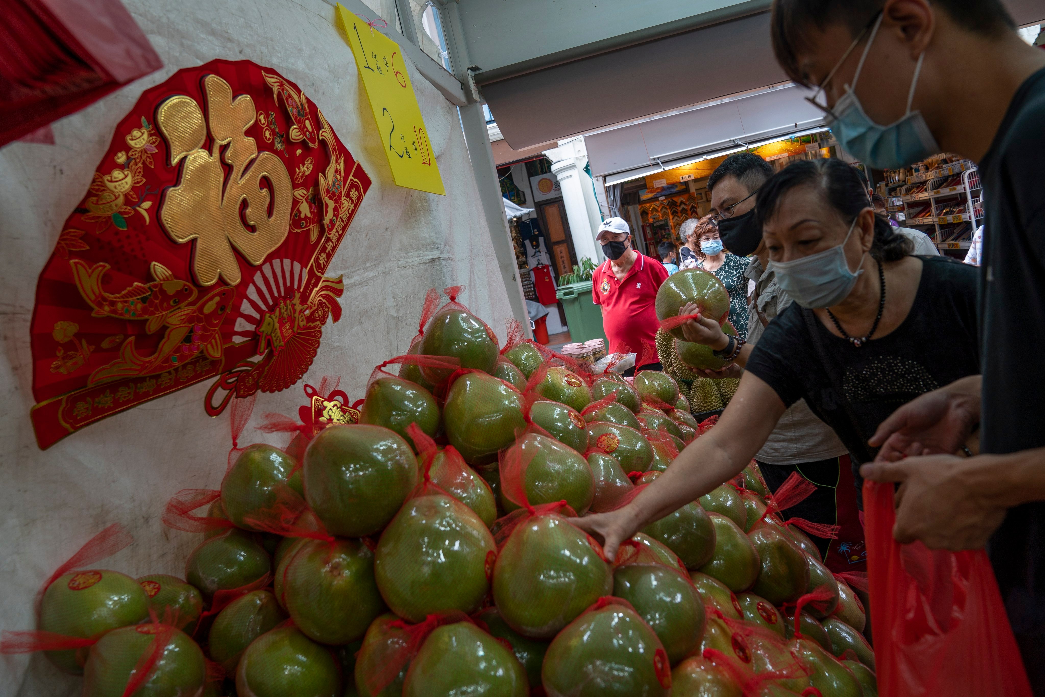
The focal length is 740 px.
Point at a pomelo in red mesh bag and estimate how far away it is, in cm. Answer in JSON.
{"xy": [434, 556], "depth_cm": 89.9}
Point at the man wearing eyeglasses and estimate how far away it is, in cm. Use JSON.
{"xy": [795, 422], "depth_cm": 180.2}
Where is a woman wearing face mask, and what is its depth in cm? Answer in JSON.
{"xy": [827, 335], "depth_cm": 122.8}
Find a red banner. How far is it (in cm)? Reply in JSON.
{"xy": [194, 252], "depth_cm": 109.0}
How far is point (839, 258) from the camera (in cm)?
117.6
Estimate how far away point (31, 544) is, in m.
0.908
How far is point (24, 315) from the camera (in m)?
0.905
